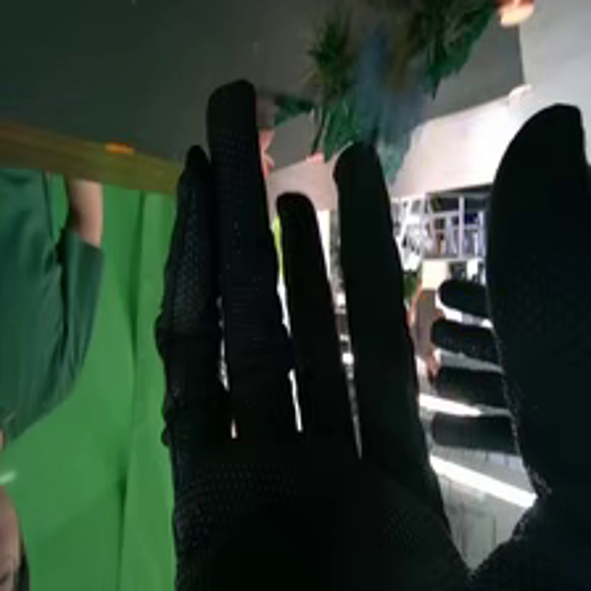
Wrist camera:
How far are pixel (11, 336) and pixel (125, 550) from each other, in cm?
93.9 centimetres
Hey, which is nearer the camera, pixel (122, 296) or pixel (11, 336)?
Pixel (11, 336)
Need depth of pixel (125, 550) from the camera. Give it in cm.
129.8 centimetres
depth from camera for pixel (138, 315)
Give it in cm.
135.0 centimetres
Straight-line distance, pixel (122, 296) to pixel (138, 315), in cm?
8.7 centimetres
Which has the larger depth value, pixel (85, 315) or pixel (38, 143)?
Pixel (85, 315)
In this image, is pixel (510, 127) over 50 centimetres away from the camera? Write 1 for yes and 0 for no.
0
